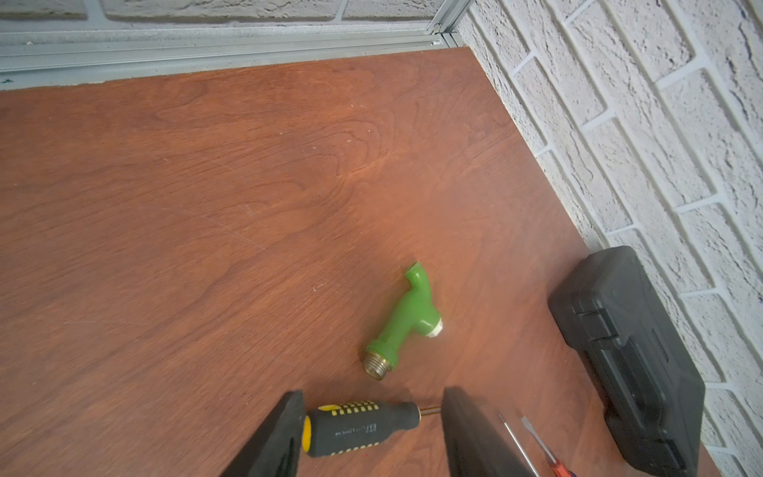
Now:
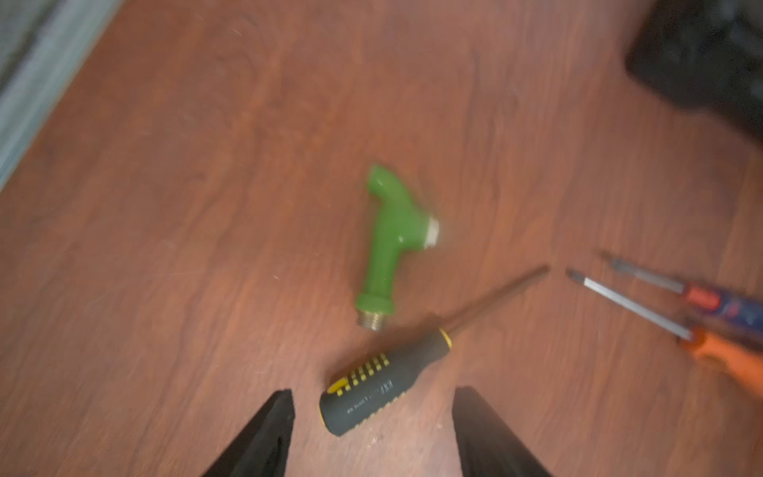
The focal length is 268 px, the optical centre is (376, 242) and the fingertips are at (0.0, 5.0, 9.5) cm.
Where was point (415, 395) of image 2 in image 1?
[371, 457]
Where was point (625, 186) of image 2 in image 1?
[536, 371]
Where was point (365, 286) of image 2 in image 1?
[382, 337]
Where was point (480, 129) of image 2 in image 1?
[474, 283]
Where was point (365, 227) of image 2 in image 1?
[390, 296]
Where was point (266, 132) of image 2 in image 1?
[357, 193]
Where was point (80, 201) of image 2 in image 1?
[201, 133]
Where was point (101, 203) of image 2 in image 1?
[216, 147]
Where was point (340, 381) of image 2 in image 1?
[331, 405]
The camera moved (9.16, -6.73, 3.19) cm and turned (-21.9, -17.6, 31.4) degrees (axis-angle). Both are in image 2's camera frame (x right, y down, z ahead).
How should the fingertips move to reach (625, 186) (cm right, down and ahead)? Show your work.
Match in image 1: (536, 371)
Lens distortion: small
Without the rotation = (536, 371) rotated by (21.9, 17.6, -31.4) degrees = (693, 135)
Disparity in x = 693 − 625 = 68 px
Pixels from centre = 693 − 376 = 317 px
Depth = (focal length × move right − pixels from centre × move ahead) ÷ disparity = (268 × 9.16 − 317 × 3.19) ÷ 68 = (2454.88 − 1011.23) ÷ 68 = 1443.65 ÷ 68 = 21.2 cm
Right of the camera ≈ 19.8 cm
Down from the camera ≈ -4.3 cm
From the fingertips = (right, down, depth) − fingertips = (19.8, -4.3, 21.2) − (0.0, 5.0, 9.5) = (19.8, -9.3, 11.7) cm
If I closed now, would that point be between the fingertips? no
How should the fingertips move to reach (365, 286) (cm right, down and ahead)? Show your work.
Match in image 1: (382, 337)
Lens distortion: small
Without the rotation = (382, 337) rotated by (21.9, 17.6, -31.4) degrees = (485, 198)
Disparity in x = 485 − 365 = 120 px
Pixels from centre = 485 − 376 = 109 px
Depth = (focal length × move right − pixels from centre × move ahead) ÷ disparity = (268 × 9.16 − 109 × 3.19) ÷ 120 = (2454.88 − 347.71) ÷ 120 = 2107.17 ÷ 120 = 17.6 cm
Right of the camera ≈ -0.7 cm
Down from the camera ≈ 2.7 cm
From the fingertips = (right, down, depth) − fingertips = (-0.7, 2.7, 17.6) − (0.0, 5.0, 9.5) = (-0.7, -2.3, 8.1) cm
If I closed now, would that point be between the fingertips? no
